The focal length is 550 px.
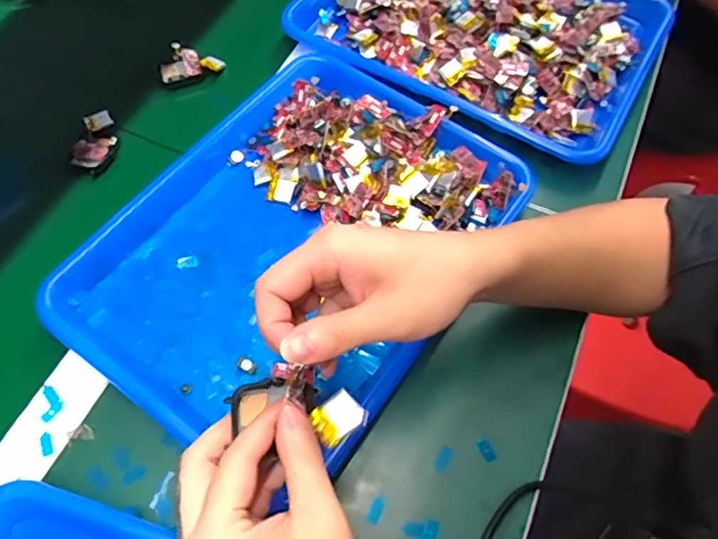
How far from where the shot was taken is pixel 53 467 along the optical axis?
362 millimetres

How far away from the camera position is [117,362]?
1.224 ft

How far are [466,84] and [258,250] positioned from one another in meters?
0.249

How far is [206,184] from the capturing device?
474 mm

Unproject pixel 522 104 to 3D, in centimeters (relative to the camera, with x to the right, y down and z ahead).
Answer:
(15.2, -15.3, 51.1)

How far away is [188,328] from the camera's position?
405 millimetres

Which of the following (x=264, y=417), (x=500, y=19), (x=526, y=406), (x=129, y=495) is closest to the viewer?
(x=264, y=417)

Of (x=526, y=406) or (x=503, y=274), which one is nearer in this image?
(x=503, y=274)

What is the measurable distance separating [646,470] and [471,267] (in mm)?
317

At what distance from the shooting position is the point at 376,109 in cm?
47.5

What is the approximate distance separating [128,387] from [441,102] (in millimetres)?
339

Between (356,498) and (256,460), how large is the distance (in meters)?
0.134

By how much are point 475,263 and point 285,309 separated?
0.341ft

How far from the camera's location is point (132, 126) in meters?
0.507

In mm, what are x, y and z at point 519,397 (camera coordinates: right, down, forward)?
(116, 92, 398)

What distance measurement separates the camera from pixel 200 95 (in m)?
0.527

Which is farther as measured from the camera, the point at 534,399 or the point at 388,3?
the point at 388,3

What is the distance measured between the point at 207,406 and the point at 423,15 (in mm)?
396

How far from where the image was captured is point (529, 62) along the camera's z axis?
0.500 metres

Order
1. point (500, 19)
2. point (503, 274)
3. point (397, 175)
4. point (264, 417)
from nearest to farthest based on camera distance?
point (264, 417)
point (503, 274)
point (397, 175)
point (500, 19)

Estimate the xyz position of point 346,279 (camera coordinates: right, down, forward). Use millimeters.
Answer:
(-6, 5, 279)

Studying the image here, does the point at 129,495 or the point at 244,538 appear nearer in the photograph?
the point at 244,538

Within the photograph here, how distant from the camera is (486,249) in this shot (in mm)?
304
